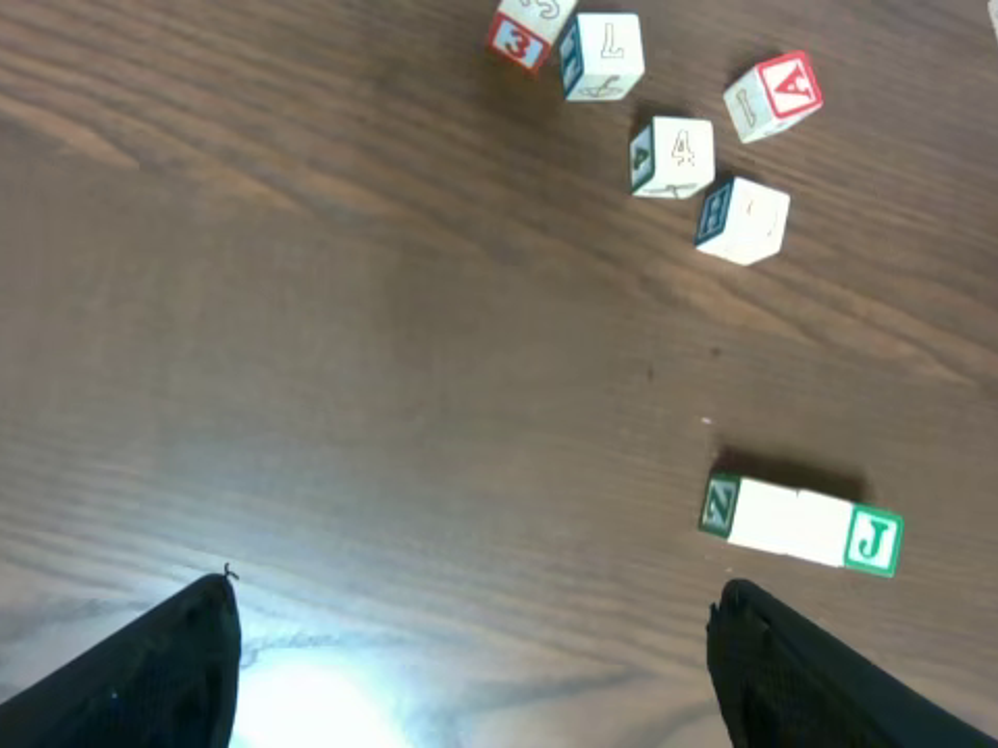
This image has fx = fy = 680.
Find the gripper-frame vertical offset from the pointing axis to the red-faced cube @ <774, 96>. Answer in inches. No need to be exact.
It's 2 in up.
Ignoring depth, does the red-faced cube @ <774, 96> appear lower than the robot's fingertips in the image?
No.
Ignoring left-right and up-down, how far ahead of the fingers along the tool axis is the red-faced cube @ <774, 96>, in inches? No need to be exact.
Approx. 11 in.
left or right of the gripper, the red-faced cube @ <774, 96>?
Confirmed: right.
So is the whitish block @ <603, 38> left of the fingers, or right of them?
I'd say right.
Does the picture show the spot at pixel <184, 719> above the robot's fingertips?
No.
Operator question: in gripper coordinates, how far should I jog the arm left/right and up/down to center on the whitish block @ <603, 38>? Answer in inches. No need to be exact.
The gripper should go 2 in right and 3 in up.
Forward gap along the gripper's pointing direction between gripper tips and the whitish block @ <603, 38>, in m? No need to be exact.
0.28 m forward.
